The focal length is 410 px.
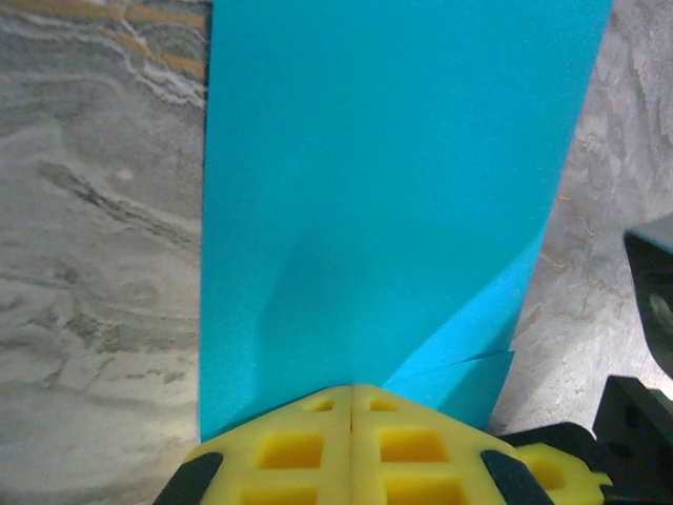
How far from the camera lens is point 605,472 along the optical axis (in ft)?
0.351

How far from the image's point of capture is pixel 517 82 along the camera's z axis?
0.335ft

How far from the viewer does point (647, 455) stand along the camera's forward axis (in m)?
0.114

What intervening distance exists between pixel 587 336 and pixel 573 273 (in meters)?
0.048

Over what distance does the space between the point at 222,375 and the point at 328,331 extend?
0.073 ft

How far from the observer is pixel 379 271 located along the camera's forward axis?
3.46 inches

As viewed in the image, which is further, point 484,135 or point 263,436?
point 484,135

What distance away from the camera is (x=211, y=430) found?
0.073 metres

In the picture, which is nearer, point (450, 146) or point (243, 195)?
point (243, 195)

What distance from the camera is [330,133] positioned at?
0.233ft

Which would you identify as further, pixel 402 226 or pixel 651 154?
pixel 651 154

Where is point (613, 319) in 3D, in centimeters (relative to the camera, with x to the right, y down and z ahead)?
(13.8, 3.4, 20.7)

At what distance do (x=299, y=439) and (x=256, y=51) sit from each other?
0.063 m

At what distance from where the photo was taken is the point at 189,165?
5.9 cm

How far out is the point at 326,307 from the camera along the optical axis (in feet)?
0.265

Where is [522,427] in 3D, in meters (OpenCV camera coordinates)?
(0.074, 0.071, 0.167)

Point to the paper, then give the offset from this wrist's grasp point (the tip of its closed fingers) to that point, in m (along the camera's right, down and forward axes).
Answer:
[389, 189], offset (0.008, -0.048, -0.010)
